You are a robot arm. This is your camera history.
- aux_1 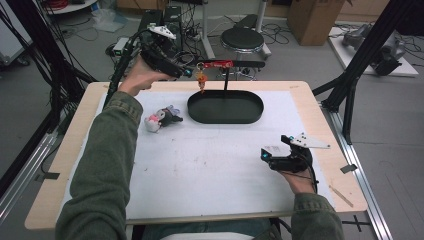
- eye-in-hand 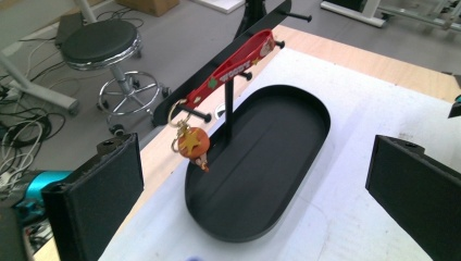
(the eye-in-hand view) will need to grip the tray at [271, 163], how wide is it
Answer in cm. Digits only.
15.5
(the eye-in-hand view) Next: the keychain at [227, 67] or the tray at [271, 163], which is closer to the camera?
keychain
